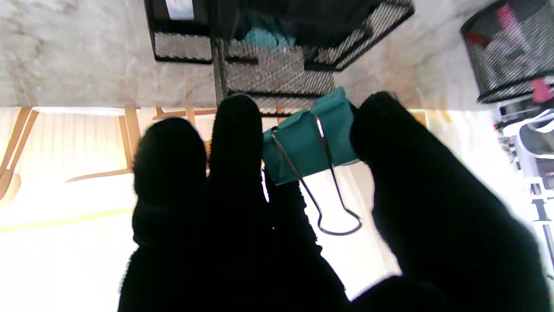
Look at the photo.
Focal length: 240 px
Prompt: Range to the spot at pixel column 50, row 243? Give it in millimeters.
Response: approximately 300 mm

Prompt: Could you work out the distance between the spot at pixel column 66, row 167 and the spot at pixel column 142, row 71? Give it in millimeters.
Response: approximately 187 mm

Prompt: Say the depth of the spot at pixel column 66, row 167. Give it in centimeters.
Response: approximately 33.8 cm

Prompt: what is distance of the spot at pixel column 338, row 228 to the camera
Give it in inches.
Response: approximately 16.7 in

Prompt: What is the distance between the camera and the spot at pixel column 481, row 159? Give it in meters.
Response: approximately 0.692 m

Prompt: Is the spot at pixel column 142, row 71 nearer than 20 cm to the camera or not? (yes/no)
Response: no

